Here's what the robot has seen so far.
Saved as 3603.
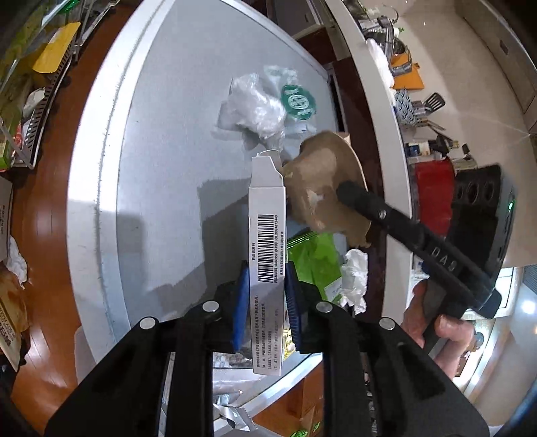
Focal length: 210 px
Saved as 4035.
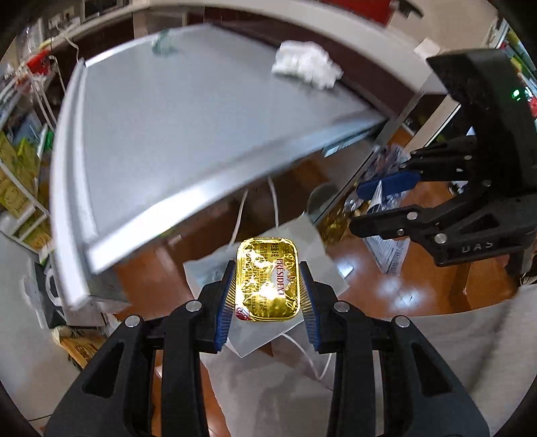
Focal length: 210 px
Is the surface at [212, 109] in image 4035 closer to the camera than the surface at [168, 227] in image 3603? no
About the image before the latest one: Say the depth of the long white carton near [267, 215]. around 10.2 cm
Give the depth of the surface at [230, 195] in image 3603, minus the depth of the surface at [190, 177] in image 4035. 2.2 cm
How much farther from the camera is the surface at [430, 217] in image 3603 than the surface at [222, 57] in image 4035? 10.0 cm
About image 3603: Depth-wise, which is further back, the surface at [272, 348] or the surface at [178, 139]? the surface at [178, 139]
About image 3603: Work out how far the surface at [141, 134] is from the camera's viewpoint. around 10.9 cm
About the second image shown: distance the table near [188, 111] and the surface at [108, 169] around 9.7 cm
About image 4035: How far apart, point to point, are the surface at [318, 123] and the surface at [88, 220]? around 23.0 cm
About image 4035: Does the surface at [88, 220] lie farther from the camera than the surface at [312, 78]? no
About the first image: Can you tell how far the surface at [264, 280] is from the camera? around 10.4 cm
